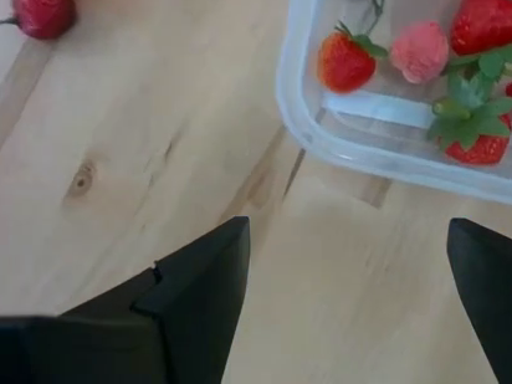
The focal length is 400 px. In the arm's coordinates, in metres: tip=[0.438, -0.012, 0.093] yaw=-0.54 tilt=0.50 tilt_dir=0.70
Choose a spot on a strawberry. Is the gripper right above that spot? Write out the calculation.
Strawberry: at (351, 54)
Going straight down, the gripper lands at: (307, 225)
Error right in the image ≈ 0.015 m
Error up in the image ≈ 0.074 m
Image right, in the arm's axes = (cos(yaw), sin(yaw)) = (cos(-0.54), sin(-0.54)) = (0.858, -0.514)
Image up, in the arm's axes = (-sin(yaw), cos(yaw)) = (0.514, 0.858)
Move = error right × image right + error up × image up = 0.015 × (0.858, -0.514) + 0.074 × (0.514, 0.858) = (0.051, 0.056) m
Goal = tip + move = (0.438, -0.012) + (0.051, 0.056) = (0.489, 0.044) m
Length of the move = √(0.051² + 0.056²) = 0.076 m
Lined up (within 0.02 m)? 0.076 ≥ 0.02, so no
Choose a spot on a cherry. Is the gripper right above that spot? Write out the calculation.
Cherry: at (44, 4)
Going straight down, the gripper lands at: (307, 225)
Error right in the image ≈ -0.111 m
Error up in the image ≈ 0.091 m
Image right, in the arm's axes = (cos(yaw), sin(yaw)) = (cos(-0.54), sin(-0.54)) = (0.858, -0.514)
Image up, in the arm's axes = (-sin(yaw), cos(yaw)) = (0.514, 0.858)
Move = error right × image right + error up × image up = -0.111 × (0.858, -0.514) + 0.091 × (0.514, 0.858) = (-0.048, 0.135) m
Goal = tip + move = (0.438, -0.012) + (-0.048, 0.135) = (0.390, 0.123) m
Length of the move = √((-0.048)² + 0.135²) = 0.143 m
Lined up (within 0.02 m)? 0.143 ≥ 0.02, so no
